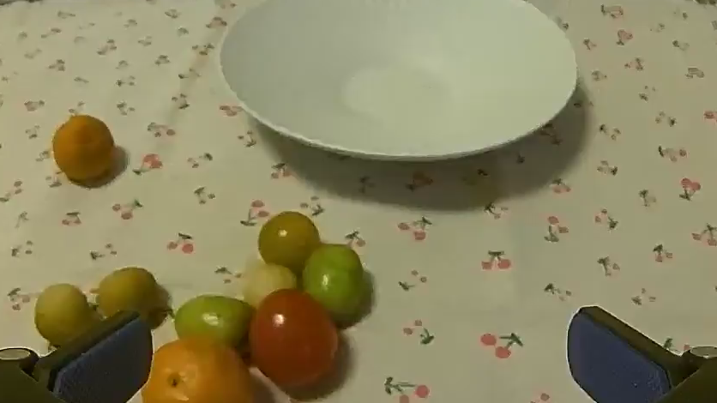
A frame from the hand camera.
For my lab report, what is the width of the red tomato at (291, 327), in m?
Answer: 0.037 meters
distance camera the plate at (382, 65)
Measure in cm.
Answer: 42.8 centimeters
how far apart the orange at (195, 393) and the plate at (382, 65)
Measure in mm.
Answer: 271 millimeters
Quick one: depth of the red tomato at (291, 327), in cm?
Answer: 23.6 centimeters
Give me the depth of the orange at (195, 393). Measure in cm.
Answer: 21.2 centimeters
